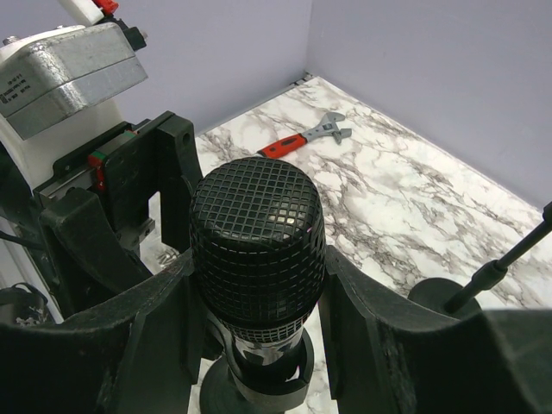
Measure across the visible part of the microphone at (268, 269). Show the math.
Actual size ≈ 4.1 cm
Edge pixels: (195, 276), (324, 265)
Size in the image = √((324 - 195)² + (276 - 265)²) = 129 px
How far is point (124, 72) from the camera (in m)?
0.133
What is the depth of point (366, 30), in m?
0.723
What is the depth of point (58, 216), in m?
0.134
